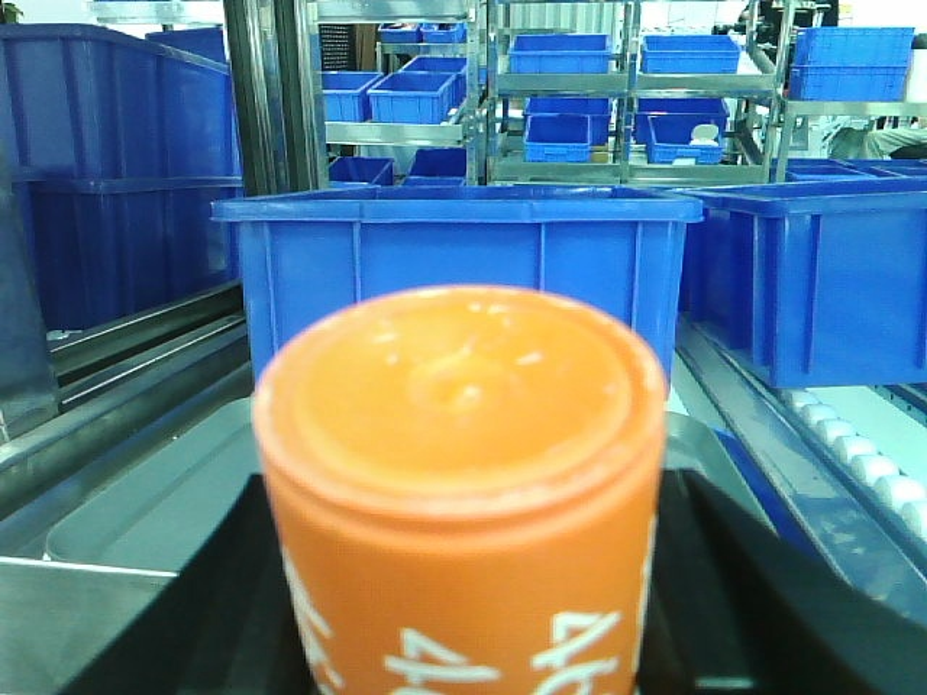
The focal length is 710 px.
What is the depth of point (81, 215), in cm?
81.6
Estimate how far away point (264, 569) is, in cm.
8.8
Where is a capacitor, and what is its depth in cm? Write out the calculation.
Position in the image: (461, 436)
Edges: (267, 490), (659, 490)
Apparent span = 659 - 267 = 392 px
True span ≈ 4.2 cm
Distance from the camera = focal length × true span / apparent span = 710 × 4.2 / 392 = 7.6 cm
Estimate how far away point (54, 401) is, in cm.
49.4
